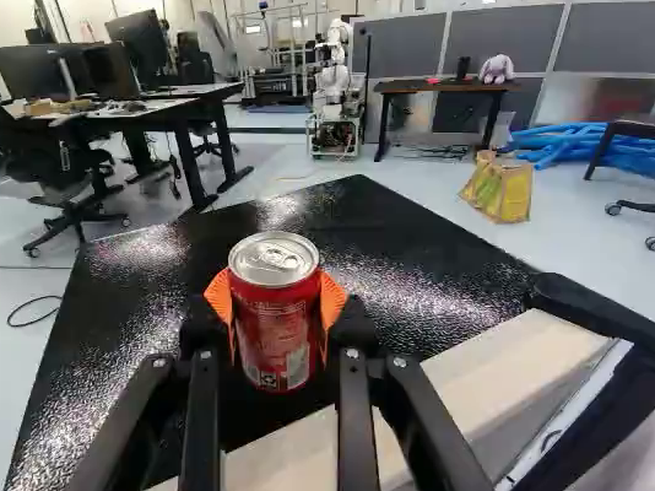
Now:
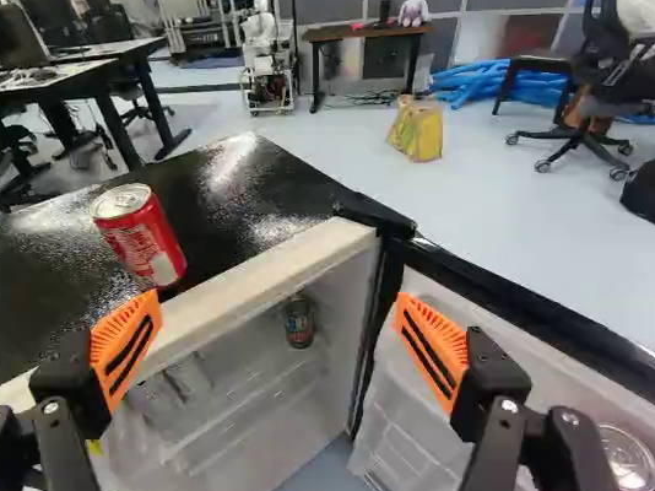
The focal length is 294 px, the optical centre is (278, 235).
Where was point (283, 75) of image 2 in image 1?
[351, 123]
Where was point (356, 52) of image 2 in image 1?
[428, 105]
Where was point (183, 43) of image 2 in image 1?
[254, 90]
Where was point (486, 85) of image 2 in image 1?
[574, 147]
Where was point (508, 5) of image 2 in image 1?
[600, 68]
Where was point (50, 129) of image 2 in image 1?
[128, 155]
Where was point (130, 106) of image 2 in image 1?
[200, 141]
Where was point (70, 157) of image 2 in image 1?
[141, 182]
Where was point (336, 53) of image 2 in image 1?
[406, 105]
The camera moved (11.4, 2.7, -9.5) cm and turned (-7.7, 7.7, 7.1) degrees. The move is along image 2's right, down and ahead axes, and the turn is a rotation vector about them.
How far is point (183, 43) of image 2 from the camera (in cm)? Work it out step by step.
Match in image 1: (254, 90)
Lens distortion: small
Corrected for the turn = (254, 90) rotated by (7.7, -7.7, -7.1) degrees = (187, 40)
Shift in x = 187 - 183 = 4 px, too small to triangulate
Depth ≈ 527.5 cm
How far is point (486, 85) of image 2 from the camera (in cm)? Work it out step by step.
Match in image 1: (574, 147)
Lens distortion: too large to triangulate
Depth ≈ 266.0 cm
